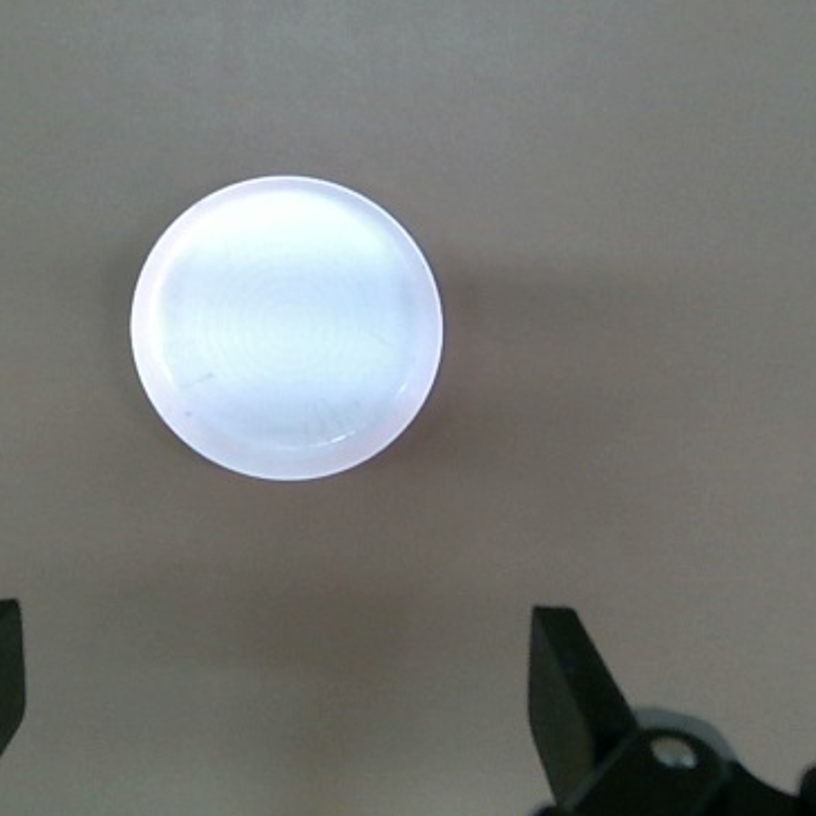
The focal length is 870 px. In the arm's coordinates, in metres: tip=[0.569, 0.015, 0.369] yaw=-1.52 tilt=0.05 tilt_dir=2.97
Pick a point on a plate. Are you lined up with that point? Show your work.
Plate: at (287, 325)
Where the gripper would land: (324, 309)
Gap right in the picture ≈ -0.023 m
Gap up in the picture ≈ -0.010 m
Picture right, in the arm's axes = (cos(yaw), sin(yaw)) = (cos(-1.52), sin(-1.52)) = (0.051, -0.999)
Picture up, in the arm's axes = (-sin(yaw), cos(yaw)) = (0.999, 0.051)
Move = gap right · picture right + gap up · picture up = -0.023 · (0.051, -0.999) + (-0.010) · (0.999, 0.051) = (-0.011, 0.022) m
Target = tip + move = (0.569, 0.015) + (-0.011, 0.022) = (0.558, 0.037) m
Distance to move = √((-0.011)² + 0.022²) = 0.025 m
Lined up (within 0.02 m)? 0.025 ≥ 0.02, so no
